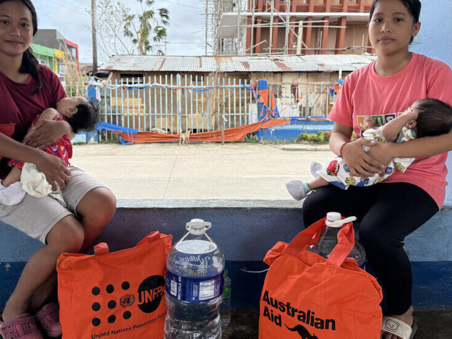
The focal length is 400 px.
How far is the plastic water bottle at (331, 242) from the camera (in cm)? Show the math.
Opposite edges: (311, 246), (365, 261)
True span ≈ 27.9 cm
Apparent span = √((365 - 311)² + (261 - 246)²) = 56 px
Distance = focal length · true span / apparent span = 400 · 27.9 / 56 = 199.3 cm
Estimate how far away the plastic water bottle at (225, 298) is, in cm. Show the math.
Opposite edges: (225, 268), (225, 326)
True span ≈ 31.3 cm
Apparent span = 326 - 268 = 58 px
Distance = focal length · true span / apparent span = 400 · 31.3 / 58 = 215.9 cm
